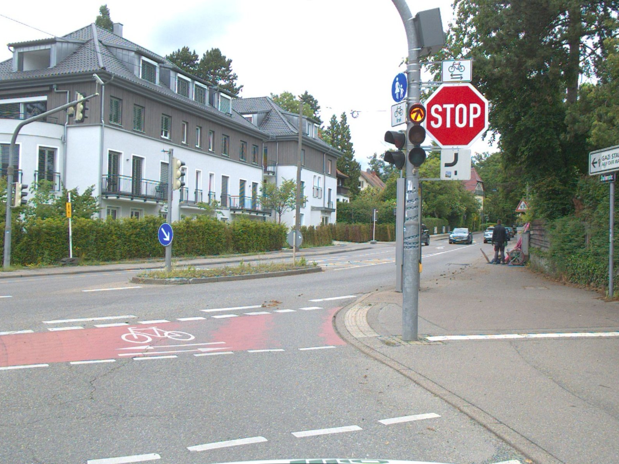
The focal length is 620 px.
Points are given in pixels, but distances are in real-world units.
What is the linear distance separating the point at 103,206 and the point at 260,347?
29304 millimetres

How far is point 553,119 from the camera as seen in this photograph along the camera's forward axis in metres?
18.3

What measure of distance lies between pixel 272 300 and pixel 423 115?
19.9 feet

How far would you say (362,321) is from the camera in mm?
10768

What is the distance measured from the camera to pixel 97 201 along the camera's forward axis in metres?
32.5

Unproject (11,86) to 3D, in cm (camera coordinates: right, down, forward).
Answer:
(-1776, -830, 3710)

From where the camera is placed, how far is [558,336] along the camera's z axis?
911 cm

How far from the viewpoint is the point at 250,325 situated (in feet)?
32.9

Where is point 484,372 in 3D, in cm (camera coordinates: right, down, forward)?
(191, 147, 685)

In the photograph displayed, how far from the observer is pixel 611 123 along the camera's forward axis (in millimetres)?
15196

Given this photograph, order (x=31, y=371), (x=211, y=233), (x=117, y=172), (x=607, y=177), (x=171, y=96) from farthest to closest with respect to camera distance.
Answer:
(x=171, y=96) → (x=117, y=172) → (x=211, y=233) → (x=607, y=177) → (x=31, y=371)

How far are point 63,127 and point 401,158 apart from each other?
31.3 meters

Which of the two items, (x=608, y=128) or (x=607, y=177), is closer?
(x=607, y=177)

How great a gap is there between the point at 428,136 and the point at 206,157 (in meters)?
37.5

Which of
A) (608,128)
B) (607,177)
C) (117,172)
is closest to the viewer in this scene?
(607,177)

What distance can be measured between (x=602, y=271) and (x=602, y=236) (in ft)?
2.66

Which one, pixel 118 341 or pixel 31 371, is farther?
pixel 118 341

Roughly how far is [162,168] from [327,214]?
26.6 meters

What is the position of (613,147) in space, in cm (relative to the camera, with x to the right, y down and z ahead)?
(648, -173, 1334)

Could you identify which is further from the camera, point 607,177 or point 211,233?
point 211,233

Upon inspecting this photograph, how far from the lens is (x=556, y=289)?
1498 centimetres

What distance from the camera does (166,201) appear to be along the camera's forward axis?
3619cm

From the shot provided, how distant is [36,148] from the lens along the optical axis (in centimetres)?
3478
